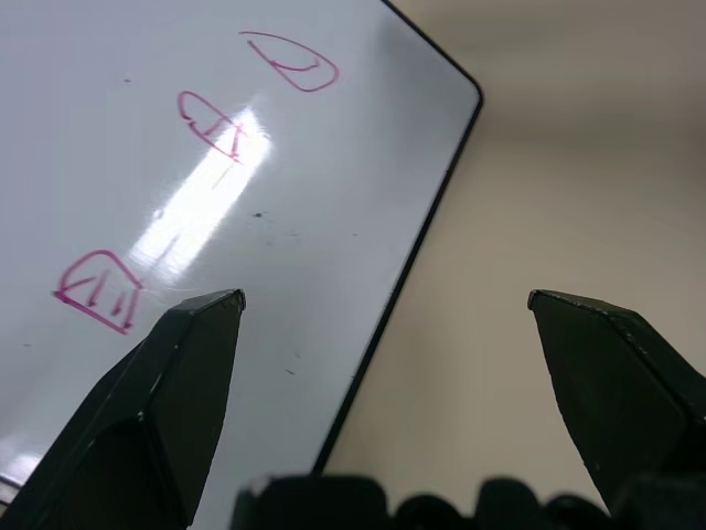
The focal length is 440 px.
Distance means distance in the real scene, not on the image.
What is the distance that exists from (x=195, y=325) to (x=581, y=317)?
71mm

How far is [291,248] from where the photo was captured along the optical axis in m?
0.188

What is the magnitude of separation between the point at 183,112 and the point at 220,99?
0.018 metres

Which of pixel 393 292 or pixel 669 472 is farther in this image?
pixel 393 292

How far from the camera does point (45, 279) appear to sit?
14.0 cm

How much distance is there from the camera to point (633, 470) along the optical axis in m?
0.068

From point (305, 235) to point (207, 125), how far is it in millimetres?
63

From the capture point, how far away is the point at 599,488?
0.250 feet

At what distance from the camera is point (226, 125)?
190 mm

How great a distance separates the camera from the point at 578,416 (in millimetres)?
83

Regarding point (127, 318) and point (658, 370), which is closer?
point (658, 370)

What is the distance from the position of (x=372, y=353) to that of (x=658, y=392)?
0.430 feet

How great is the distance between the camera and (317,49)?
227 mm

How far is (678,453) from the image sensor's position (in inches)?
2.37

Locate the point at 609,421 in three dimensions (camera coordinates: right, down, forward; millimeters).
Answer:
(44, 26, 73)

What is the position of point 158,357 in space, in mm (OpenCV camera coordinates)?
(-30, 14, 66)

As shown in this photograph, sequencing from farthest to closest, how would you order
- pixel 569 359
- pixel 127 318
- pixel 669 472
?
pixel 127 318, pixel 569 359, pixel 669 472

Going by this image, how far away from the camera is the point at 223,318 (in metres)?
0.089

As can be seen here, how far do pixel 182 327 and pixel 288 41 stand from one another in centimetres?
19.4

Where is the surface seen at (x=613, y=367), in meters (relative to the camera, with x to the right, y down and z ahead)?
(0.044, 0.017, 0.072)

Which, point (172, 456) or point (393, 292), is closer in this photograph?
point (172, 456)

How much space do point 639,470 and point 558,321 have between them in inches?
1.27

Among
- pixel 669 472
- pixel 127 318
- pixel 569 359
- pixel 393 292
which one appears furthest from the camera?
pixel 393 292
